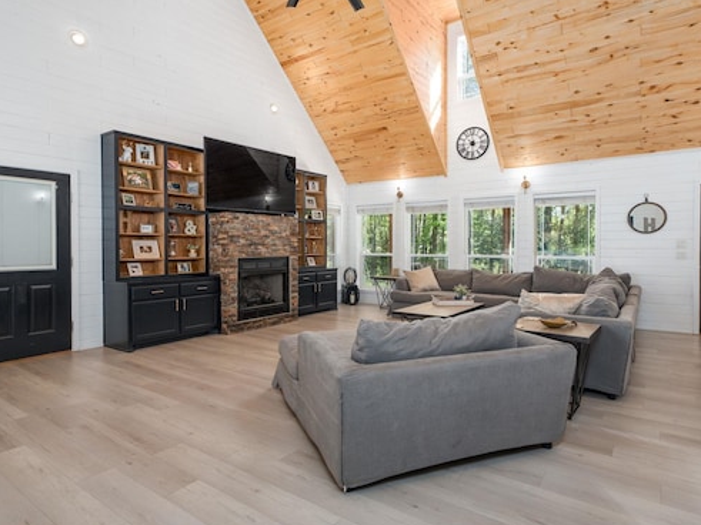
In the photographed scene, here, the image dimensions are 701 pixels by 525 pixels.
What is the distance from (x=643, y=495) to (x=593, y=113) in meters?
5.31

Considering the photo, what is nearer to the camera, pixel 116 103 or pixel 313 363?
pixel 313 363

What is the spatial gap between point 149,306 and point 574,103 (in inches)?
243

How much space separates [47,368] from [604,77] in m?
7.19

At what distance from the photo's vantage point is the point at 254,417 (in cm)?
307

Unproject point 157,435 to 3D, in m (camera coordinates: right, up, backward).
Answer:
(-1.23, -1.11, -2.78)

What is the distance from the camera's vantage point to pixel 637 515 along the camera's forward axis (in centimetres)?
190

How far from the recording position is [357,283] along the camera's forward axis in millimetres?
9288

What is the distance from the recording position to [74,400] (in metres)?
3.44

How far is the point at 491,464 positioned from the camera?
7.89ft

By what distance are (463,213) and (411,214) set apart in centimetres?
114

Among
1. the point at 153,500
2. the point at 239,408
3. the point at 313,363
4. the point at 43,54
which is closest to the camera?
the point at 153,500

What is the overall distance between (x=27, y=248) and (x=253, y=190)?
292cm

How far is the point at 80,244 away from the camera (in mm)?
5074

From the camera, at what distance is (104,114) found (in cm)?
524

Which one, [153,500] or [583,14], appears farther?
[583,14]

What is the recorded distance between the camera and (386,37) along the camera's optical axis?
6172 millimetres

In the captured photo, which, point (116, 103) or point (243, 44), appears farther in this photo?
point (243, 44)

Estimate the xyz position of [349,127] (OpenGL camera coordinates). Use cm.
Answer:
(-2, 252, -790)

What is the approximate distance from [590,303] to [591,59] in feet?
11.2

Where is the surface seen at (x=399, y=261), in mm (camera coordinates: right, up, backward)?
(998, 19, -8642)

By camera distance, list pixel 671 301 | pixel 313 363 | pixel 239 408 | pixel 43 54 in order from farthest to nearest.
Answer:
pixel 671 301
pixel 43 54
pixel 239 408
pixel 313 363

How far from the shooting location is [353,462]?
2.09 m
